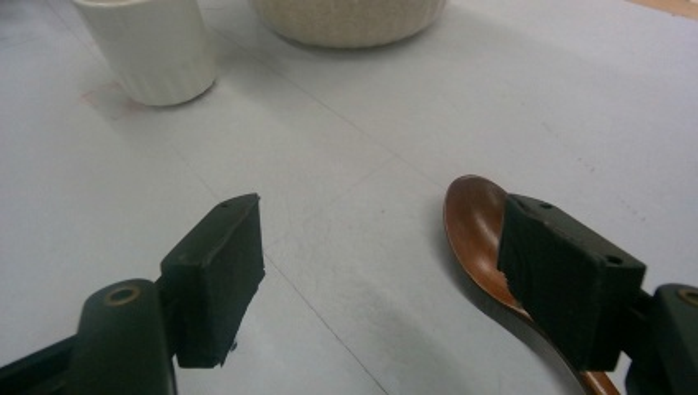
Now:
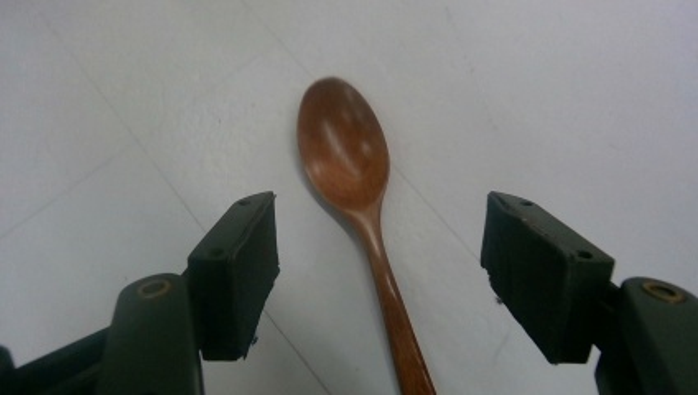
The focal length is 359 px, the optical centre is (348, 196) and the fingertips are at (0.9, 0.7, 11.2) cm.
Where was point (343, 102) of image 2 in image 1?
[489, 194]
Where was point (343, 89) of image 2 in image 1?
[485, 184]
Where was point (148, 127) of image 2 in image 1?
[274, 237]
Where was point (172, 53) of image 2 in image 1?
[294, 170]
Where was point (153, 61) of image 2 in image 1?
[276, 177]
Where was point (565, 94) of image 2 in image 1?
out of view
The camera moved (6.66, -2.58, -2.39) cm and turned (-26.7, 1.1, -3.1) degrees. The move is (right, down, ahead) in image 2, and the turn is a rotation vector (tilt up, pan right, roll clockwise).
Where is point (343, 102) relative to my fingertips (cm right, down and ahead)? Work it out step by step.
In image 1: (489, 194)
Lens distortion: small
Without the rotation = (489, 194) rotated by (26.7, -1.1, 3.1) degrees = (502, 23)
Parallax in x = 502 - 343 = 159 px
Pixels from centre = 502 - 348 = 154 px
Depth = (focal length * move right - pixels from centre * move ahead) / parallax = (359 * 6.66 - 154 * (-2.39)) / 159 = (2390.94 - (-368.06)) / 159 = 2759 / 159 = 17.4 cm
Right of the camera = (x - centre x) * depth / focal length = (343 - 348) * 17.4 / 359 = -0.2 cm
Down from the camera = (y - centre y) * depth / focal length = (102 - 196) * 17.4 / 359 = -4.6 cm
Offset = (right, down, depth) - fingertips = (-0.2, -4.6, 17.4) - (0.9, 0.7, 11.2) = (-1.1, -5.3, 6.2) cm
Between the fingers? no
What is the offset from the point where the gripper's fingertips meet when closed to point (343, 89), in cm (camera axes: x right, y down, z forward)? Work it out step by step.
In image 1: (485, 184)
Lens distortion: small
Without the rotation = (485, 184) rotated by (26.7, -1.1, 3.1) degrees = (500, 10)
Parallax in x = 500 - 343 = 157 px
Pixels from centre = 500 - 348 = 152 px
Depth = (focal length * move right - pixels from centre * move ahead) / parallax = (359 * 6.66 - 152 * (-2.39)) / 157 = (2390.94 - (-363.28)) / 157 = 2754.22 / 157 = 17.5 cm
Right of the camera = (x - centre x) * depth / focal length = (343 - 348) * 17.5 / 359 = -0.2 cm
Down from the camera = (y - centre y) * depth / focal length = (89 - 196) * 17.5 / 359 = -5.2 cm
Offset = (right, down, depth) - fingertips = (-0.2, -5.2, 17.5) - (0.9, 0.7, 11.2) = (-1.1, -5.9, 6.3) cm
Between the fingers? no
